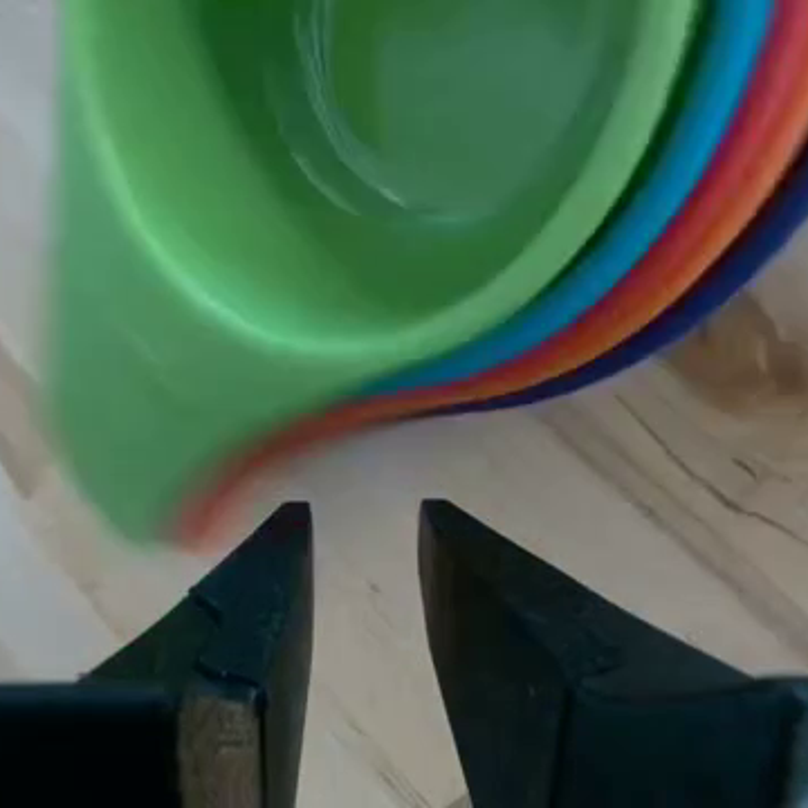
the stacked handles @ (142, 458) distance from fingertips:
8.8 cm
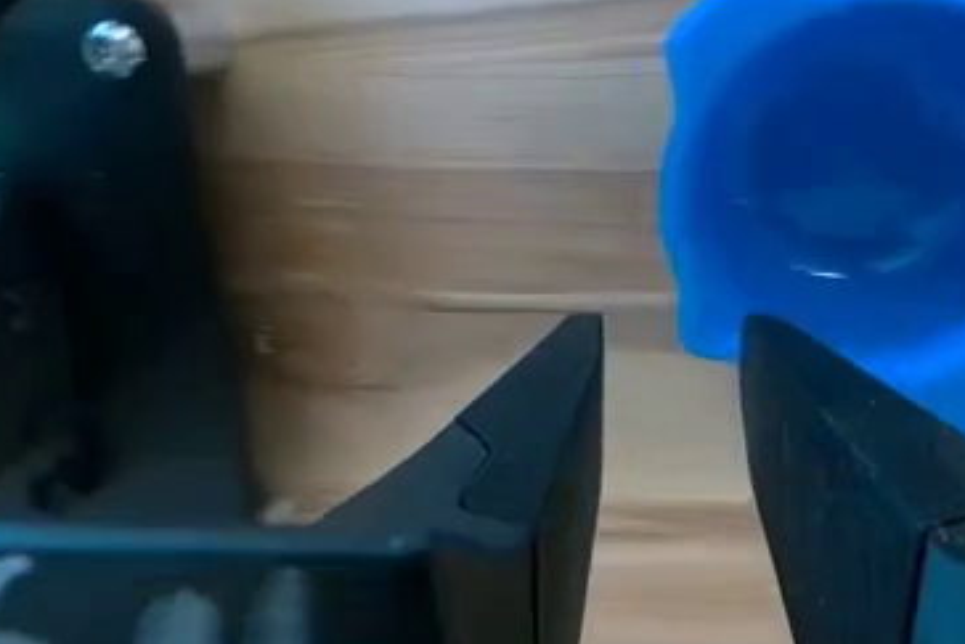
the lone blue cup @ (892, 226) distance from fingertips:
5.5 cm
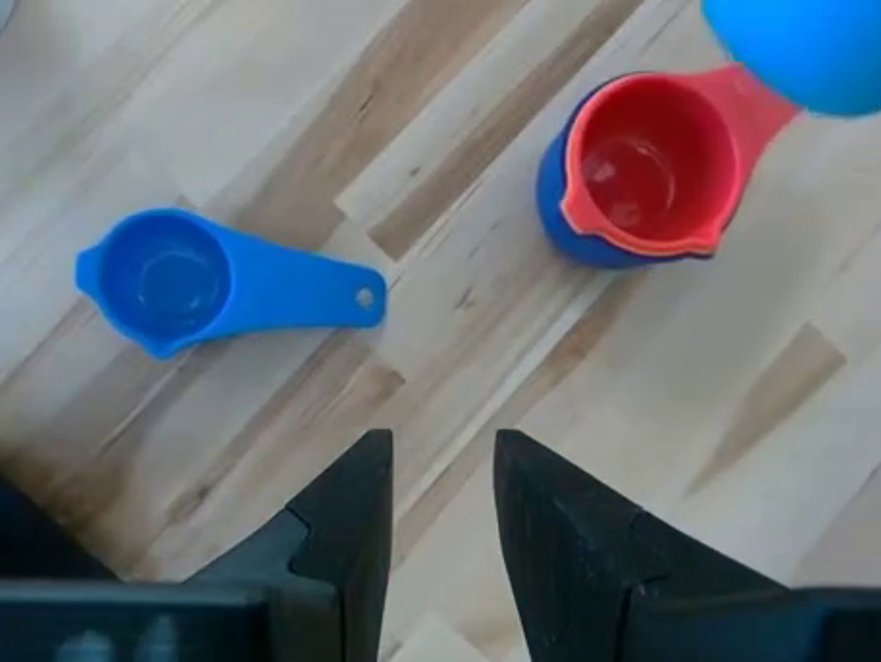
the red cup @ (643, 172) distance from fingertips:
25.6 cm
